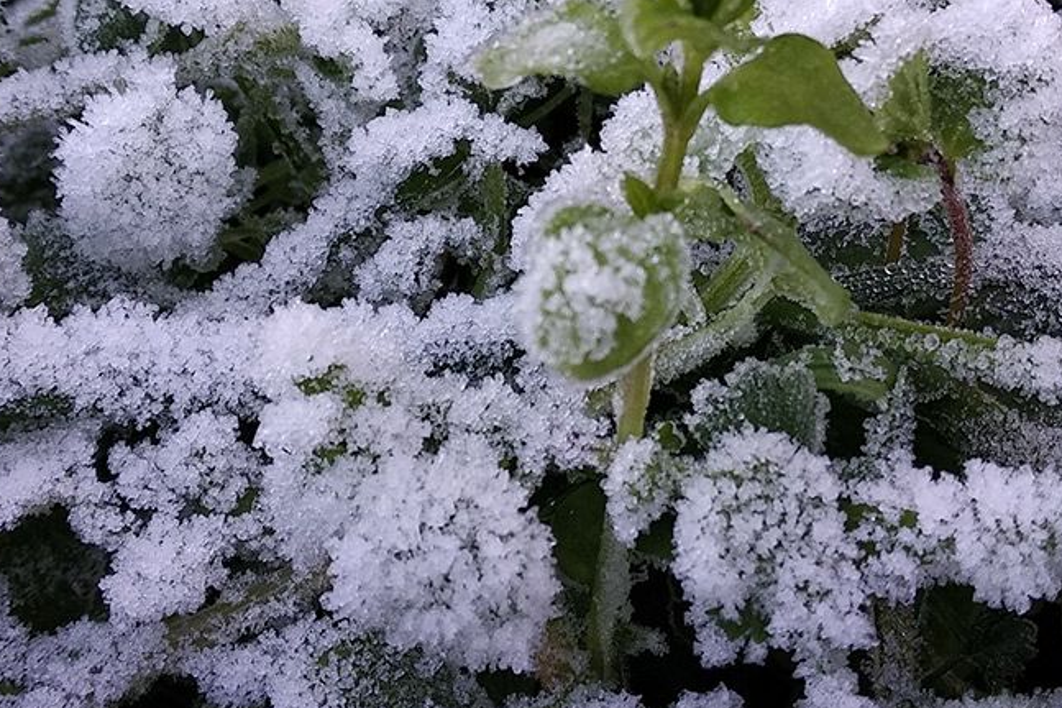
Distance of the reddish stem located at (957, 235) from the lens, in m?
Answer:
Looks like 0.123 m.
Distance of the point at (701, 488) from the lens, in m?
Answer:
Looks like 0.114 m.
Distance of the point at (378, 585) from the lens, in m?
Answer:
Looks like 0.112 m.
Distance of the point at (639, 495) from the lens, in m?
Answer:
Looks like 0.114 m.
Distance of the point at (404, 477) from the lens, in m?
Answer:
Looks like 0.113 m.
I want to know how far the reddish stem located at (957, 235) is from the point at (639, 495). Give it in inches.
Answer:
Estimated: 1.3 in.
